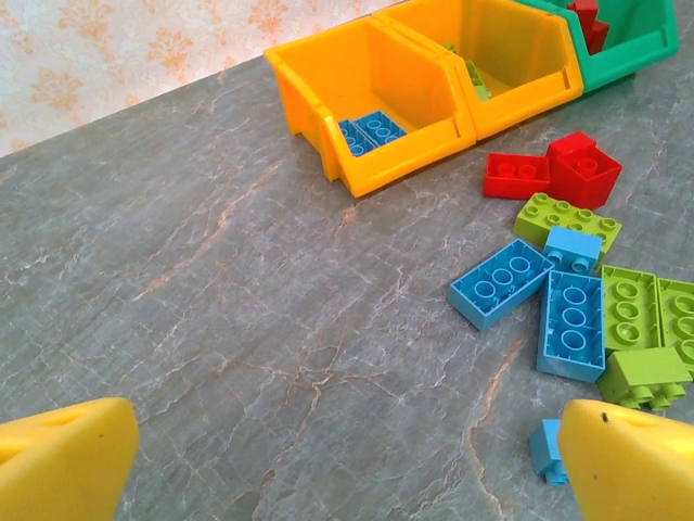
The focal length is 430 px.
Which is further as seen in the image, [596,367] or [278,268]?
[278,268]

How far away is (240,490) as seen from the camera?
236 millimetres

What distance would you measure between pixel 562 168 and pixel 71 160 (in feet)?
1.63

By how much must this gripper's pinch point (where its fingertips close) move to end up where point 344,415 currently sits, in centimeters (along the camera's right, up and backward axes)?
(0.0, -5.8, -16.2)

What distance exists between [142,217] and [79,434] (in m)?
0.36

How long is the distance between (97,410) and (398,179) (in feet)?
1.10

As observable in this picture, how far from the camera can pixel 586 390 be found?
0.25 meters

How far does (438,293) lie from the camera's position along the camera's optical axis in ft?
0.99

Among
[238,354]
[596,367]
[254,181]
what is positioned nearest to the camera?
[596,367]

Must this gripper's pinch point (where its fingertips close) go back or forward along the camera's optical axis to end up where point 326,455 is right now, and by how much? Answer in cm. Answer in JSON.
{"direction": "forward", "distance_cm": 14.9}

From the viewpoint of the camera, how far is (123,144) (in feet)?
1.58

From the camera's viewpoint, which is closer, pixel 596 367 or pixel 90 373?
pixel 596 367

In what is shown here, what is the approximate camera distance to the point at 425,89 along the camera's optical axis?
38.3cm

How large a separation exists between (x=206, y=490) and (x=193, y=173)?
29.9 centimetres

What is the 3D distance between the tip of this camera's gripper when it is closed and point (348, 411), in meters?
0.17

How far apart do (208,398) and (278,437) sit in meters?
0.06

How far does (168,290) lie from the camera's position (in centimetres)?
33.6

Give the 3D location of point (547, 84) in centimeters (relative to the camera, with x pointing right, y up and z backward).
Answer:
(18.4, 15.9, -37.8)

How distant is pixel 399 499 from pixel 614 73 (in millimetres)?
410

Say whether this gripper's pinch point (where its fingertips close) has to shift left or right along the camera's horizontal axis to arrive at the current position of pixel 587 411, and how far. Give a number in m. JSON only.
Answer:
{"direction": "right", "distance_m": 0.048}

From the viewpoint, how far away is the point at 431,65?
0.36 m

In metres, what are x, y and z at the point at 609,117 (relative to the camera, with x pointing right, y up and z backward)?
(0.257, 0.138, -0.405)

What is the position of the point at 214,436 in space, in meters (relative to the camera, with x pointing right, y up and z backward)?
(-0.077, -0.106, -0.257)

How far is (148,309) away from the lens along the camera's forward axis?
32.5 centimetres

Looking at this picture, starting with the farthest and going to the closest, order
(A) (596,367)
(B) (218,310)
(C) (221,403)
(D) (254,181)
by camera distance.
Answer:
(D) (254,181) > (B) (218,310) > (C) (221,403) > (A) (596,367)

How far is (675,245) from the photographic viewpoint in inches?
11.94

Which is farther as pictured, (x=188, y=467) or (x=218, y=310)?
(x=218, y=310)
